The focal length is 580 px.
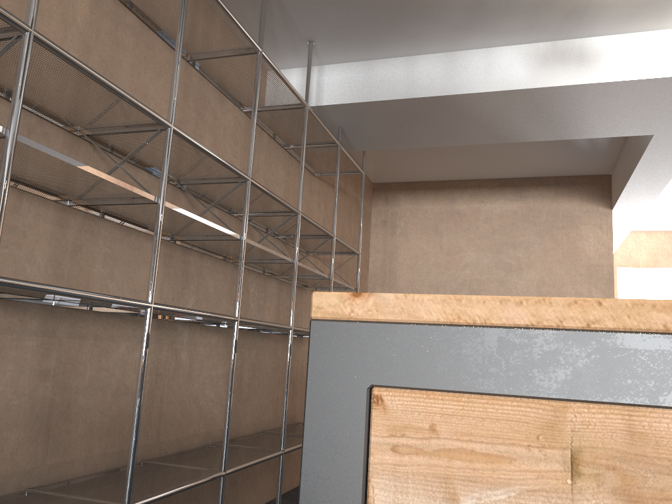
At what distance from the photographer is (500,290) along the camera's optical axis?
521 centimetres

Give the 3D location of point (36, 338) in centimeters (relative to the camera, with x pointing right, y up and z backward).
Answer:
(-93, -27, -180)

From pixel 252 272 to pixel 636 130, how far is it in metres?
2.34

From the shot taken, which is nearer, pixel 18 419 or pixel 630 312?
pixel 630 312

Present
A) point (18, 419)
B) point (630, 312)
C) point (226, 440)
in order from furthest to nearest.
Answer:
point (226, 440) → point (18, 419) → point (630, 312)

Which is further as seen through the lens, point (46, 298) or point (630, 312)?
point (46, 298)

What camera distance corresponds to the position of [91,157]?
80.0 inches

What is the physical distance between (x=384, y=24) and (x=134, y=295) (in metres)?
1.75

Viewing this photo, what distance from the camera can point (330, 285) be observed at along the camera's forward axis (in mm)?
3371

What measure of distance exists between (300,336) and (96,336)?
1.94 m

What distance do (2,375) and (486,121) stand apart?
271 centimetres

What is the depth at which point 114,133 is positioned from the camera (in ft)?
6.32

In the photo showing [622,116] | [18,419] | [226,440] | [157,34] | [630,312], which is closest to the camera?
[630,312]

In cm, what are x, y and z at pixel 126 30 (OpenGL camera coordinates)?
(-79, 84, -221)

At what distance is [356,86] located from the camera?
3222mm

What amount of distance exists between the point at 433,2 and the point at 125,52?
1.38m

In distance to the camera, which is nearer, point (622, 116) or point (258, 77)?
point (258, 77)

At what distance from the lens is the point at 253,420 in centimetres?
324

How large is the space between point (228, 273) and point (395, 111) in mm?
1303

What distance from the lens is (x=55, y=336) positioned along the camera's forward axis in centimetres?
188

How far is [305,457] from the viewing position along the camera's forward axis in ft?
1.59

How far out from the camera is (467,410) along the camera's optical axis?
45 cm

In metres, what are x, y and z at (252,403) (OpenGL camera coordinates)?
(-0.46, -0.85, -3.24)
